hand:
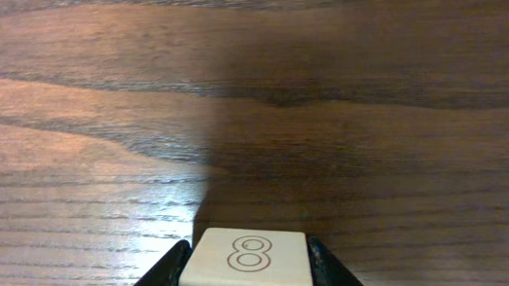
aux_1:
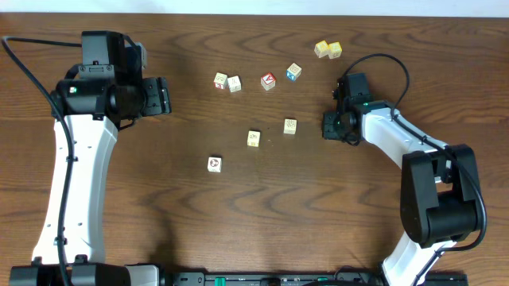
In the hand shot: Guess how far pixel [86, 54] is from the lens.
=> 94 millimeters
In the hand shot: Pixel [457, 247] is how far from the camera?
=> 92 millimeters
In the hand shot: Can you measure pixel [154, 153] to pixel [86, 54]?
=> 36 millimeters
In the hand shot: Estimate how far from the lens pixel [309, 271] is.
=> 78 millimeters
